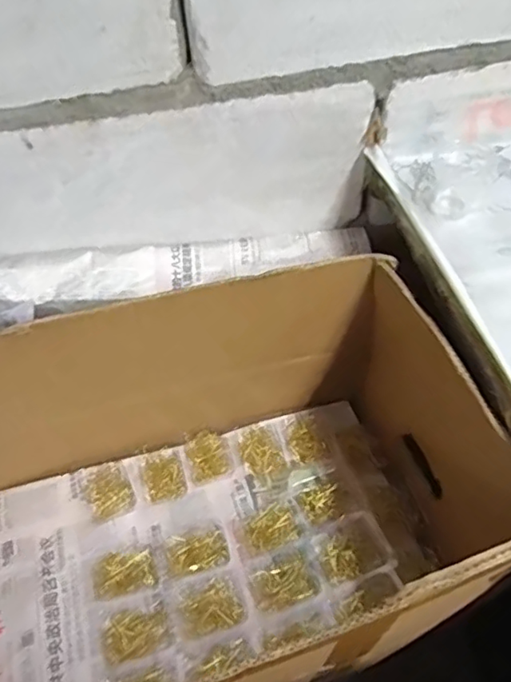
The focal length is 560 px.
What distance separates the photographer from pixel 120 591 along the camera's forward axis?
24.79 inches

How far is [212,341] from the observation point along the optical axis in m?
0.651

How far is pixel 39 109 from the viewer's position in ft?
1.848

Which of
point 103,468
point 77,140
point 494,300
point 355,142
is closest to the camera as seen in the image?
point 494,300

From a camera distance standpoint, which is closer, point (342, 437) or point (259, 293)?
point (259, 293)

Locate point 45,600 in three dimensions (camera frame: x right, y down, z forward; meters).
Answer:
(-0.240, 0.296, 0.621)

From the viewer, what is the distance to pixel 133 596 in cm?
63.0

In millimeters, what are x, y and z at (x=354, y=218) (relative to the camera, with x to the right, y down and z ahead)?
(130, -160, 748)

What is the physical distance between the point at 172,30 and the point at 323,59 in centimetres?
15.4

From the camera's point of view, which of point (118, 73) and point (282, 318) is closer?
point (118, 73)

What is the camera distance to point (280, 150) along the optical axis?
64.8 centimetres

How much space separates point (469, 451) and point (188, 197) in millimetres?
432

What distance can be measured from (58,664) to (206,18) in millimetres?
667

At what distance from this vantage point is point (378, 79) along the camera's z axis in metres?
0.608

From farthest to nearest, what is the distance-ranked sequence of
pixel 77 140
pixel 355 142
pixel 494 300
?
pixel 355 142 → pixel 77 140 → pixel 494 300

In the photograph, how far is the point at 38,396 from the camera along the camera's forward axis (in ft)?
2.051

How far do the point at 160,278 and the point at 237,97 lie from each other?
8.62 inches

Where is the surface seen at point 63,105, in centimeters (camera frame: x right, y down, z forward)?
(-19.3, -23.5, 56.5)

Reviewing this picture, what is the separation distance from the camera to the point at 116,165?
623 millimetres

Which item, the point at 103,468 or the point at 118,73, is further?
the point at 103,468

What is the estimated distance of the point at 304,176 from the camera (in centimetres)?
67.9

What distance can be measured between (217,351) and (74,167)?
0.847 ft

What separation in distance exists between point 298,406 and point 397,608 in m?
0.433
